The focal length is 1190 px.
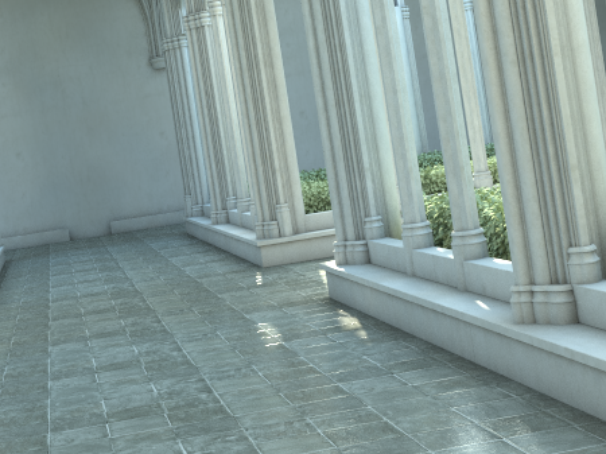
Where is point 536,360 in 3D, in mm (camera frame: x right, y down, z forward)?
(1347, 768, 7214)

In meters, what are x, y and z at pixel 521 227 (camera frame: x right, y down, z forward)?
(1.32, -0.01, 7.46)

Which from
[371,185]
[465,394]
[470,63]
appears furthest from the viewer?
[470,63]

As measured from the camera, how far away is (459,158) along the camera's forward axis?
29.7ft

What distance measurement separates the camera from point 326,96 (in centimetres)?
1184

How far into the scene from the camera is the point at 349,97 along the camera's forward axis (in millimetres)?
11690

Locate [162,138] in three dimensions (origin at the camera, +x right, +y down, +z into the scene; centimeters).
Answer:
(-341, -215, 2875)

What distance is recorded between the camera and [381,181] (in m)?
12.0

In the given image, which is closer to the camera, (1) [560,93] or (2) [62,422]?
(1) [560,93]

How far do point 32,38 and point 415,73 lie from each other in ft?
30.3

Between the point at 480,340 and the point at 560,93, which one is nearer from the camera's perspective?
the point at 560,93

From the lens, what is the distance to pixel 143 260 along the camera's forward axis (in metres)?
19.9

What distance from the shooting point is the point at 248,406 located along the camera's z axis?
785 cm

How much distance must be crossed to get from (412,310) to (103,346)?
3188mm

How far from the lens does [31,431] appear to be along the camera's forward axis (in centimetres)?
792

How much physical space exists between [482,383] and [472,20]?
19.1 meters

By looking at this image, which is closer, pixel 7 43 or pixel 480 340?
pixel 480 340

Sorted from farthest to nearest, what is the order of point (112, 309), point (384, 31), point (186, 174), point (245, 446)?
point (186, 174), point (112, 309), point (384, 31), point (245, 446)

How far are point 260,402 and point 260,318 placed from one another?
368 centimetres

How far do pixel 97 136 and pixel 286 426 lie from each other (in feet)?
72.3

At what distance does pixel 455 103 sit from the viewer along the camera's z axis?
9.08 metres

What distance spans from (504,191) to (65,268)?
14.1m

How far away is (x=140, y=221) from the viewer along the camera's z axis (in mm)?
28579
